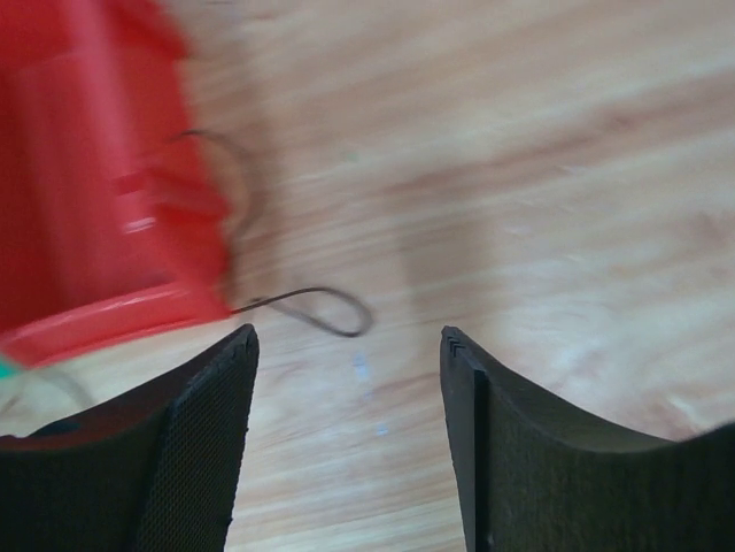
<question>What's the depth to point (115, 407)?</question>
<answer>About 3.4 inches.</answer>
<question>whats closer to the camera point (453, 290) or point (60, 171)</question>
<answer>Point (453, 290).</answer>
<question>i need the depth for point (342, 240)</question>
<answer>About 10.0 inches.</answer>
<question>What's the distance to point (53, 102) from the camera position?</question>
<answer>About 11.2 inches.</answer>
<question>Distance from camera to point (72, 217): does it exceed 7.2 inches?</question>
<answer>Yes.</answer>
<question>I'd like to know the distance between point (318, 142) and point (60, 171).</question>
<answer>About 6.0 inches.</answer>
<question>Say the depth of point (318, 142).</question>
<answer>About 10.1 inches.</answer>
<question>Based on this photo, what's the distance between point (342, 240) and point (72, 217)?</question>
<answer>About 6.2 inches.</answer>
